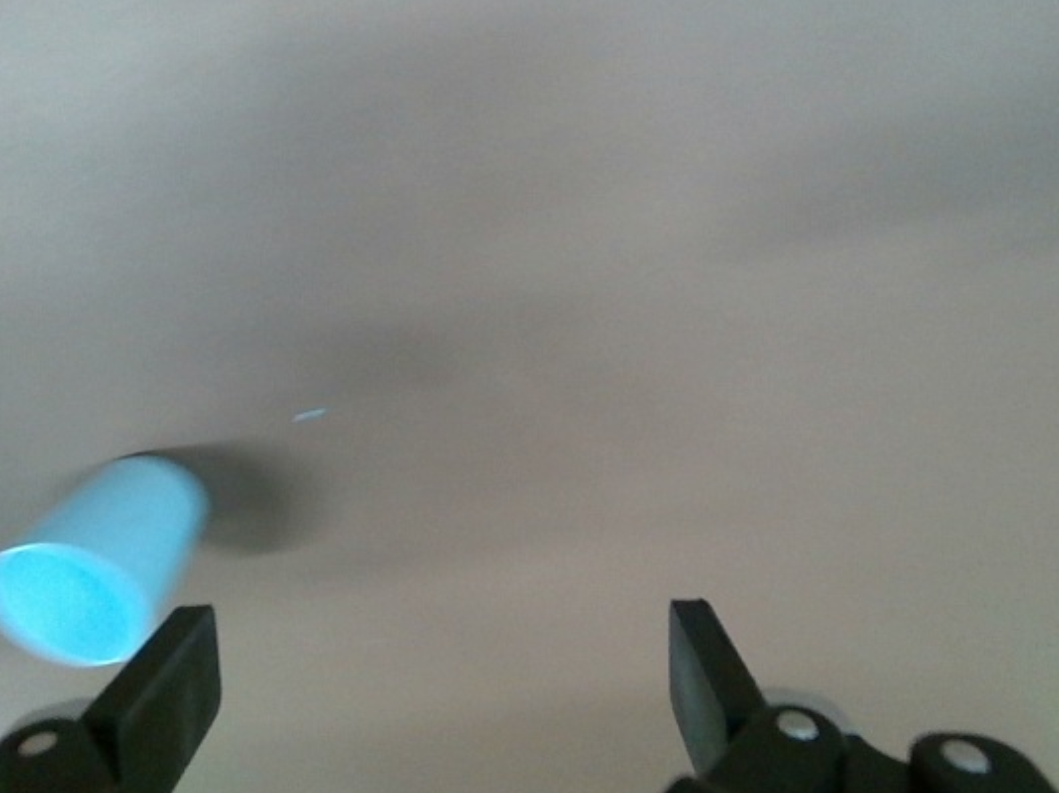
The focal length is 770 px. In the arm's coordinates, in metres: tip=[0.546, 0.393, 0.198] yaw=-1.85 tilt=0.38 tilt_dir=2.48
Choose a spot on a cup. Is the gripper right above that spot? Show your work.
Cup: at (78, 591)
Going straight down, the gripper lands at: (536, 264)
Gap right in the image ≈ -0.205 m
Gap up in the image ≈ -0.141 m
Image right, in the arm's axes = (cos(yaw), sin(yaw)) = (cos(-1.85), sin(-1.85)) = (-0.276, -0.961)
Image up, in the arm's axes = (-sin(yaw), cos(yaw)) = (0.961, -0.276)
Move = gap right × image right + gap up × image up = -0.205 × (-0.276, -0.961) + (-0.141) × (0.961, -0.276) = (-0.079, 0.236) m
New position = tip + move = (0.546, 0.393) + (-0.079, 0.236) = (0.467, 0.629) m
Distance to move = √((-0.079)² + 0.236²) = 0.249 m
Lined up (within 0.02 m)? 0.249 ≥ 0.02, so no
